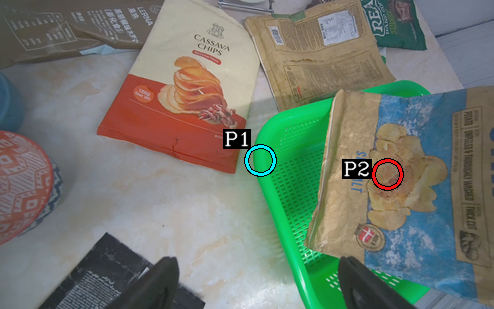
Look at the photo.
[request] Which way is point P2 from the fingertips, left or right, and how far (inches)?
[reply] 6.7 right
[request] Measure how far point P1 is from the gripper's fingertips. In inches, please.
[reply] 4.7
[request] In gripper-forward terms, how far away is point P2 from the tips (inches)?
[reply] 4.9
